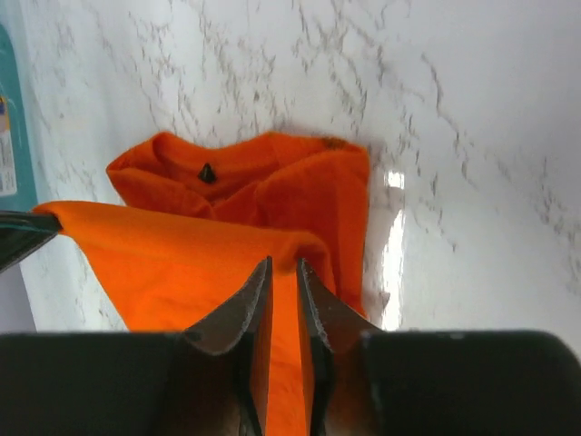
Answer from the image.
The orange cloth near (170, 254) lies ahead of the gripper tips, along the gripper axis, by 4.4 centimeters.
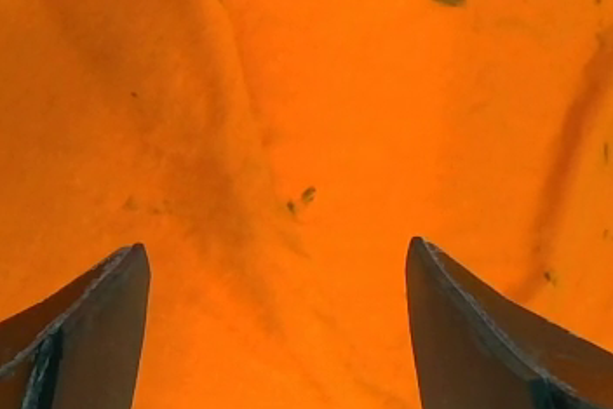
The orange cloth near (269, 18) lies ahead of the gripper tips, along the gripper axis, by 13.6 centimeters.
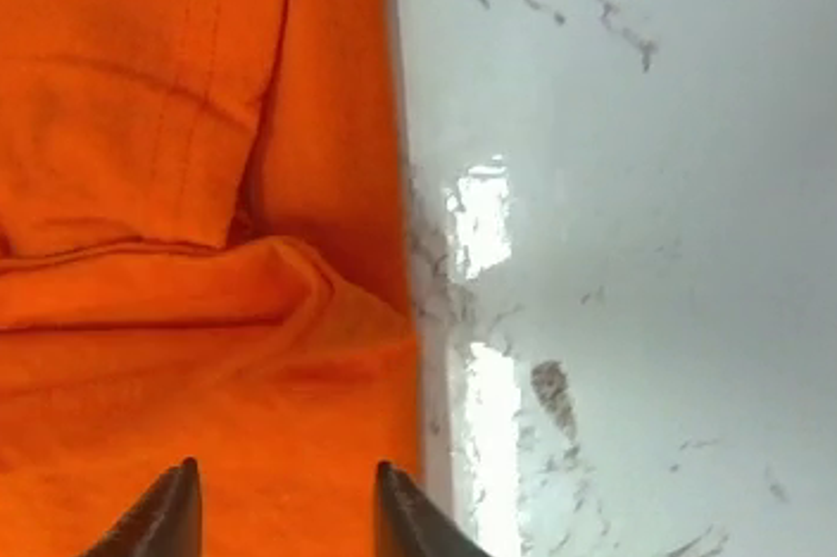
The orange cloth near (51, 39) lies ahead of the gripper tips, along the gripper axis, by 9.4 centimeters.
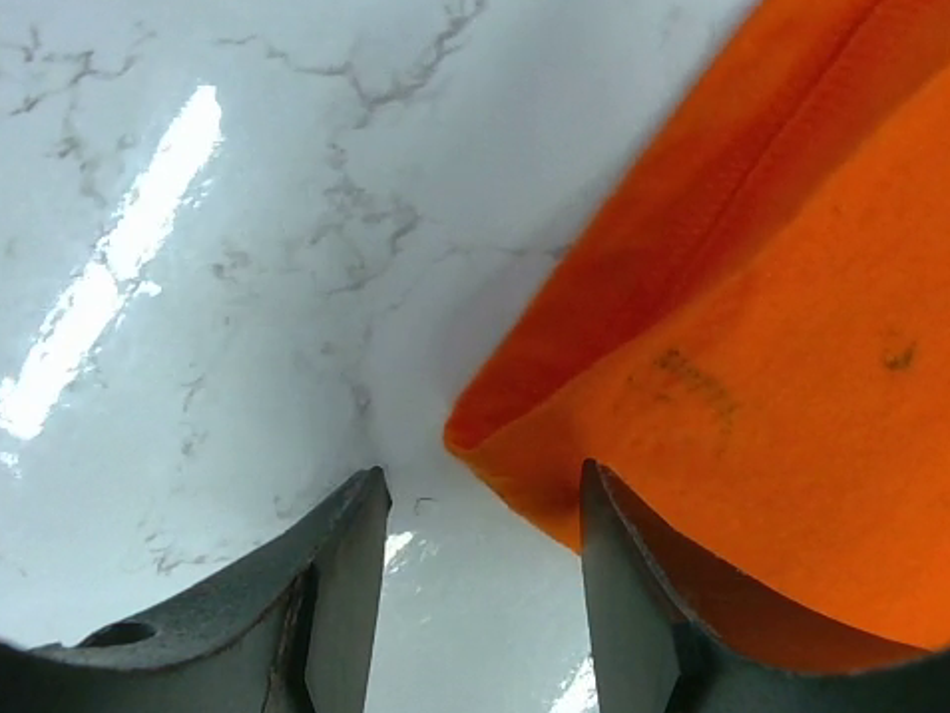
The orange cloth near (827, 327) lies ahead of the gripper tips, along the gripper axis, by 3.1 centimeters.
